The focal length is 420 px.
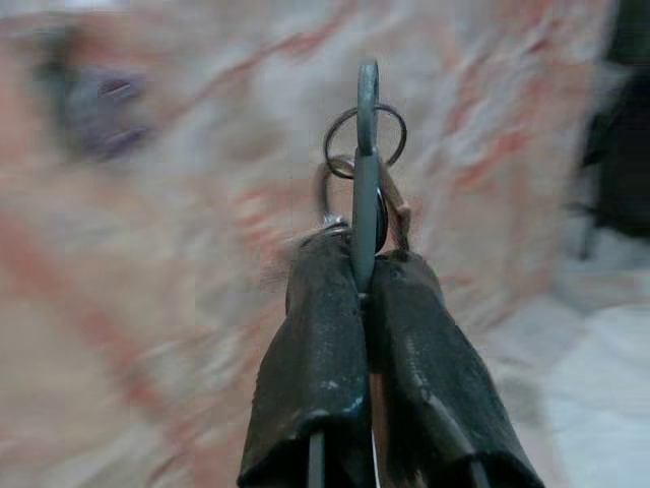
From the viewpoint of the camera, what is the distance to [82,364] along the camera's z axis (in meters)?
0.362

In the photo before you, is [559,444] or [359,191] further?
[559,444]

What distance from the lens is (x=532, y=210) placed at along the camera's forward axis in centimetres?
77.6

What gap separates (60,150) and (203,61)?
0.391 feet

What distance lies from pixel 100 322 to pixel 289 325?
347 millimetres

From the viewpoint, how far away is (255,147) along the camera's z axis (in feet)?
1.197

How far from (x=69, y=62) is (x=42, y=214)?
0.106 m

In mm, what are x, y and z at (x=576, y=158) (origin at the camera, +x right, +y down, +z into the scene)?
(482, -167, 796)

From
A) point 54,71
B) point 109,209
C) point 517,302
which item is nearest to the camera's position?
point 54,71

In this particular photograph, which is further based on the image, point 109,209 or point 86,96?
point 109,209

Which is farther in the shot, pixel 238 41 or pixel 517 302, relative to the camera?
pixel 517 302

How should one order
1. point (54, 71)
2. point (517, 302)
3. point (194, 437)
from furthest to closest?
point (517, 302) → point (194, 437) → point (54, 71)

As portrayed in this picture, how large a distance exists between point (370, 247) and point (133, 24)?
276mm

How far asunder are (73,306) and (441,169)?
1.385 ft

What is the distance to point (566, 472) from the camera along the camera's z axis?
0.814 m

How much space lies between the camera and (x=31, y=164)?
0.898 ft

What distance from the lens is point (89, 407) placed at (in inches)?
15.14

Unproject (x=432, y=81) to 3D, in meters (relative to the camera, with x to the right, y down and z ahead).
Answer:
(0.112, -0.175, 0.444)

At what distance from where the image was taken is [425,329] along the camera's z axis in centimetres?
6.3

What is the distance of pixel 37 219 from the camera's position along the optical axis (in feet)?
0.954

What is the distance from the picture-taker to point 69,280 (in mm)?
323

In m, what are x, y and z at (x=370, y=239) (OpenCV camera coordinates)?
(0.008, -0.001, 0.082)

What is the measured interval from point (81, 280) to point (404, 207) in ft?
1.053
